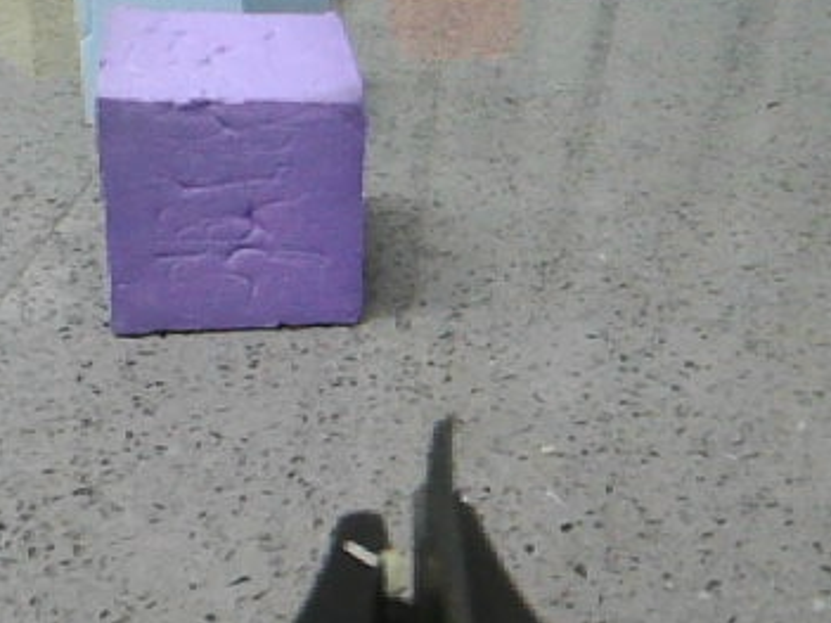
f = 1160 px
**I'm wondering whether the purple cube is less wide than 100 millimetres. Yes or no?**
Yes

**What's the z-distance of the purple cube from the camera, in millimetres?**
Roughly 250 millimetres

